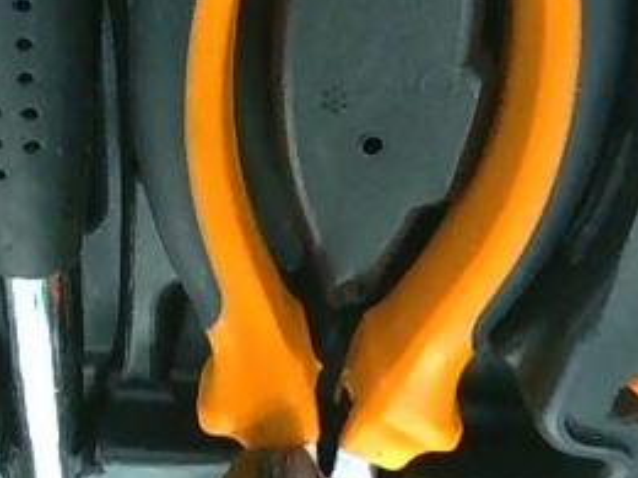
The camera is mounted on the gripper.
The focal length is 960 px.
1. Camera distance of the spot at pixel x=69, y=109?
Roughly 11.8 cm from the viewpoint.
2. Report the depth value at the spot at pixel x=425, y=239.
About 13.6 cm from the camera.
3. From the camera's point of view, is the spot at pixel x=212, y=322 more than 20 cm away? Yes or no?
No.
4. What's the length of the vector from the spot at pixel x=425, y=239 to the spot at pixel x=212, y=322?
Best guess: 3.2 cm.
